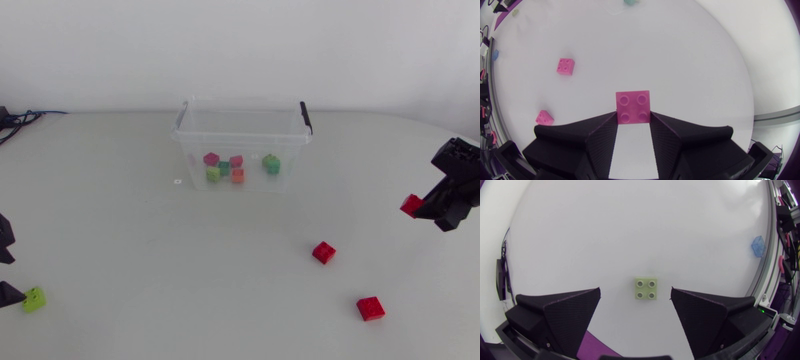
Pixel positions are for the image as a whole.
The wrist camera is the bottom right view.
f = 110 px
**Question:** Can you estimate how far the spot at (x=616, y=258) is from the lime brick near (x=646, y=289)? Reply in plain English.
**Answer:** Roughly 6.8 cm.

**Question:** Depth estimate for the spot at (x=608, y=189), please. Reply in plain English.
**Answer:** Its depth is about 18.7 cm.

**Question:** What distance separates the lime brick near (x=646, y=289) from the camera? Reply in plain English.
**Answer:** Estimated at 15.2 cm.

